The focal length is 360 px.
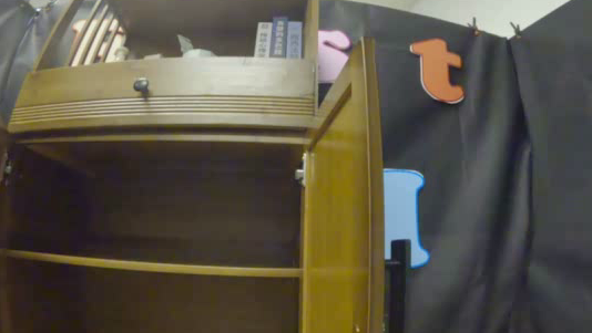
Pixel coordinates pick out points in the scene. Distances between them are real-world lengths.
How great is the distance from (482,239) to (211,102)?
83.2 centimetres

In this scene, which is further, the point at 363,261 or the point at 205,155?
the point at 205,155

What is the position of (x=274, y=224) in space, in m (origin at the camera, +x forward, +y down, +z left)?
(0.826, 0.153, 0.052)

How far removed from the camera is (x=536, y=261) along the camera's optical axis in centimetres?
86.2

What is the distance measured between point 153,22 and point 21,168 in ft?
2.25

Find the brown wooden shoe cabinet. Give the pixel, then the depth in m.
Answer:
[162,96], 0.551 m

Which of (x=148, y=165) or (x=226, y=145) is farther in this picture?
(x=148, y=165)

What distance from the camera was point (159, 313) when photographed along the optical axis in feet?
2.44

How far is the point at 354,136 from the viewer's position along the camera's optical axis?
282 millimetres

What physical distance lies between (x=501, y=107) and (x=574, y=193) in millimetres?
419

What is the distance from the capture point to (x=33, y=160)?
56.2 cm

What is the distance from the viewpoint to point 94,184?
79.6 cm

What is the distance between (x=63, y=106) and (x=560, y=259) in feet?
4.12

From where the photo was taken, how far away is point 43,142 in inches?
20.08

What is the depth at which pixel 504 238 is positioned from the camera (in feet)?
2.99

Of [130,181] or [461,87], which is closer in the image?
[130,181]

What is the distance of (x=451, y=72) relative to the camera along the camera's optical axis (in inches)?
43.61

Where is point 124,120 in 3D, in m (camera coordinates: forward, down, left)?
(0.529, -0.093, 0.278)
